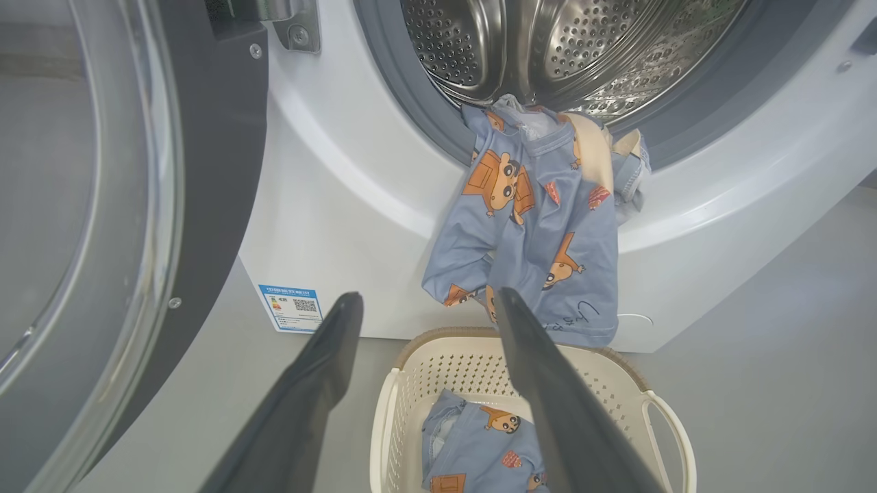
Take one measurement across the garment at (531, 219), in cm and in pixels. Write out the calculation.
Physical span ≈ 13.3 cm
Edge pixels: (455, 202), (616, 239)
Span in pixels = √((616 - 455)² + (239 - 202)²) = 165 px
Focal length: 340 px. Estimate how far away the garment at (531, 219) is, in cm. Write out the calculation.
Depth = focal length × physical span / span in pixels = 340 × 13.3 / 165 = 27.4 cm
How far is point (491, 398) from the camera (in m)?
0.452
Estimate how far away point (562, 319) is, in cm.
28.4
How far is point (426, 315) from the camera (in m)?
0.433
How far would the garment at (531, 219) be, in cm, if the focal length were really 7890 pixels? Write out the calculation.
Depth = focal length × physical span / span in pixels = 7890 × 13.3 / 165 = 636.0 cm
